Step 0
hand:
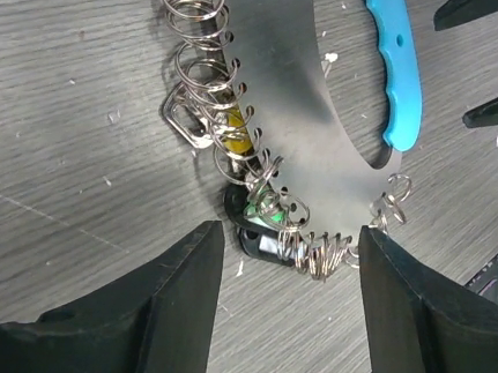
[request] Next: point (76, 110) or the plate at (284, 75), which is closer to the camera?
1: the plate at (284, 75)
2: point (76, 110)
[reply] 2: point (76, 110)
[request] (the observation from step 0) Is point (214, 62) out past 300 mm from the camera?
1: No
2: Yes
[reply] 1: No
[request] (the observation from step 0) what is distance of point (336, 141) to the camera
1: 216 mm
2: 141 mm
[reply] 1: 216 mm
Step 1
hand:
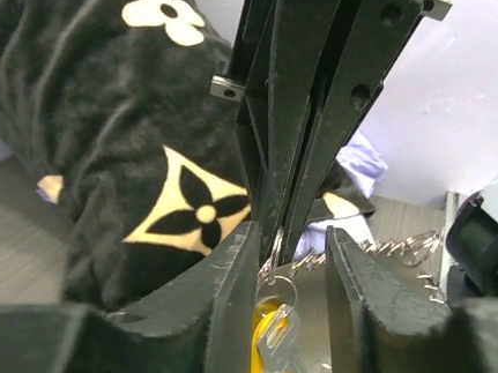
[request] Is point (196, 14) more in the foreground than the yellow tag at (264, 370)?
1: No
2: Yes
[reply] 1: No
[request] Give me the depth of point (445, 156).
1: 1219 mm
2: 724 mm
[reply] 2: 724 mm
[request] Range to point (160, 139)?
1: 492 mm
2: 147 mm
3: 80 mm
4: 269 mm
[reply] 1: 492 mm
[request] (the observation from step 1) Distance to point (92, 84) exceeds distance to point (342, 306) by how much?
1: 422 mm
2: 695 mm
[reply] 1: 422 mm
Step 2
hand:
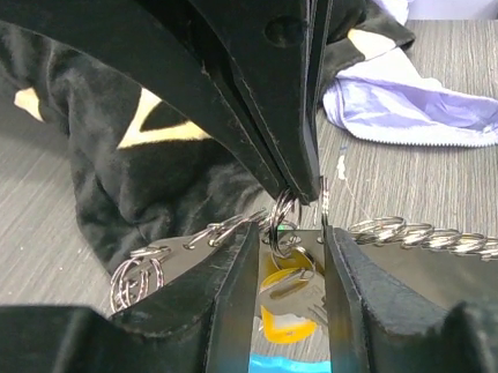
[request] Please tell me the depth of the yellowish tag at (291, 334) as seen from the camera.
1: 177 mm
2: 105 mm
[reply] 1: 177 mm
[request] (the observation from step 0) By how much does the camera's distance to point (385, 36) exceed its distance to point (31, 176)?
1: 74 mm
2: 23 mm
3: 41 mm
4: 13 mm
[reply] 1: 74 mm
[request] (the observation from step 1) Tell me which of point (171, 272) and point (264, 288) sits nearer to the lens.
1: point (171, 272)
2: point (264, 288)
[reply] 2: point (264, 288)
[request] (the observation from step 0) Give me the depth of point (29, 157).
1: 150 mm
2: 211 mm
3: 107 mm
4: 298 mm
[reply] 1: 150 mm
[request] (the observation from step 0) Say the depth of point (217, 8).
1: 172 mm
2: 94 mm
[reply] 1: 172 mm
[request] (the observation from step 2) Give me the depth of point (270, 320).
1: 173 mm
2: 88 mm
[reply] 1: 173 mm
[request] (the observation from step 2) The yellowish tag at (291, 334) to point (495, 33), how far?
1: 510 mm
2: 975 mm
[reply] 1: 510 mm
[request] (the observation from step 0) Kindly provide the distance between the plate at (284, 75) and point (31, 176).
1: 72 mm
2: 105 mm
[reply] 2: 105 mm
